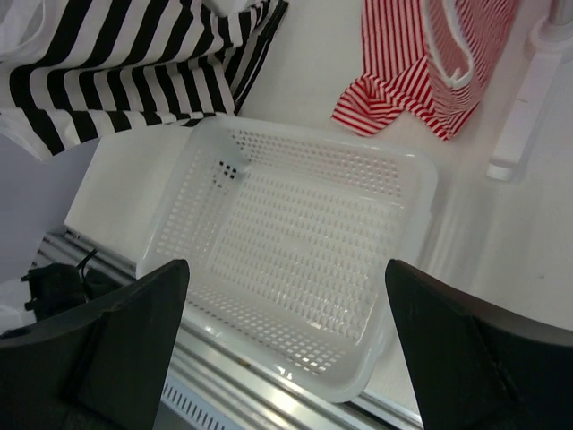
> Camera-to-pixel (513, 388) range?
2.5 inches
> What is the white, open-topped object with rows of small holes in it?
It is an empty white plastic basket.
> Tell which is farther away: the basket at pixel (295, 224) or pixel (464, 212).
The basket at pixel (295, 224)
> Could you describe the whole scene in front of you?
An empty white plastic basket sits on a white surface, between the two dark fingers of a gripper. Black and white striped fabric lies at the upper left, and red and white striped fabric lies near the top. A white bar-like object is at the upper right, and some dark and metallic things are visible past the edge of the surface at the lower left.
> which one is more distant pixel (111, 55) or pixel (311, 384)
Pixel (111, 55)
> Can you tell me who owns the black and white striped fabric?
I can't tell who owns it from this photo.
